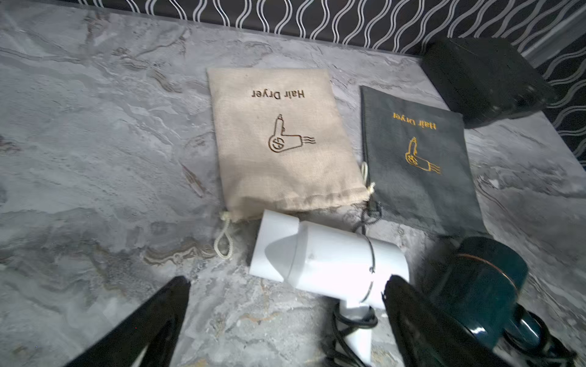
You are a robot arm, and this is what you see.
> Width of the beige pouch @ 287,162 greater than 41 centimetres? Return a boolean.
False
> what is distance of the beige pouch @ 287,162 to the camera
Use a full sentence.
The distance between the lens and the beige pouch @ 287,162 is 30.3 centimetres.
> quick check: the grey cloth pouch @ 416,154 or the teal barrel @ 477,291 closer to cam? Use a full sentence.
Comparing the grey cloth pouch @ 416,154 with the teal barrel @ 477,291, the nearer to the camera is the teal barrel.
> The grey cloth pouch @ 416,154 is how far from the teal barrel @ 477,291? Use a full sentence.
As the crow flies, the teal barrel @ 477,291 to the grey cloth pouch @ 416,154 is 21.3 centimetres.
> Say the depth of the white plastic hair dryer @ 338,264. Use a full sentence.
The white plastic hair dryer @ 338,264 sits 19.9 centimetres from the camera.
